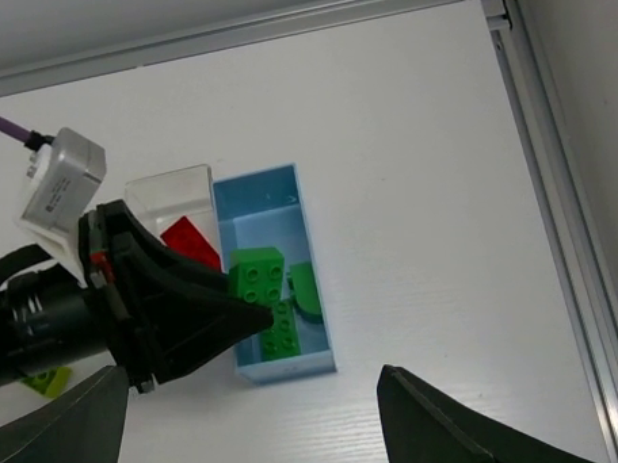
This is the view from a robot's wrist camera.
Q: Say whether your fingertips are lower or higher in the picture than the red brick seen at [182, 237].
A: Lower.
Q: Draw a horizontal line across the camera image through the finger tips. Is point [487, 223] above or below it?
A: Above.
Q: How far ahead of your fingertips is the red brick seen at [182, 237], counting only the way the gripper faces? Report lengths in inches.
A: About 11.3 in.
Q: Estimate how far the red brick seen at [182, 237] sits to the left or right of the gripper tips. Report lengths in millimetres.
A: Left by 68 mm.
